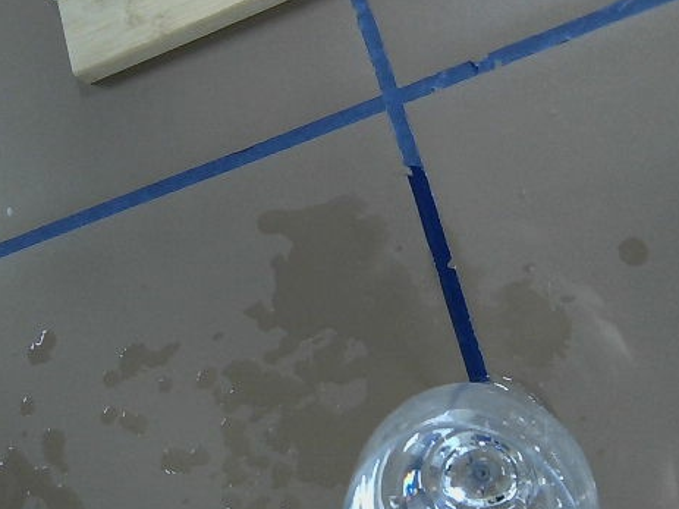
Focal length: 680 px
(1) Using depth, how far is the point at (374, 153) from the point at (274, 143), in metres? Reply in plain English.
Solution: The point at (274, 143) lies at a distance from the point at (374, 153) of about 0.063m.
(2) i need the depth for the point at (274, 143)
(in metres) Reply in plain English.
Solution: From the lens, the point at (274, 143) is about 0.416m away.
(3) How far does the point at (374, 228) lie from the point of view of this shot, in metres? Reply in plain English.
Solution: The point at (374, 228) sits 0.392m from the camera.
